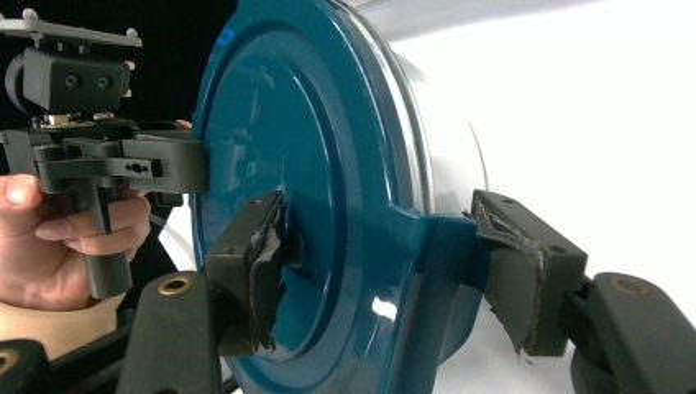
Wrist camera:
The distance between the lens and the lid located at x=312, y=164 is 89 millimeters.
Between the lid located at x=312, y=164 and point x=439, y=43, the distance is 167 millimeters.
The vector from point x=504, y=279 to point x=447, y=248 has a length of 18 millimeters.
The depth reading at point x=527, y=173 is 148 millimeters.
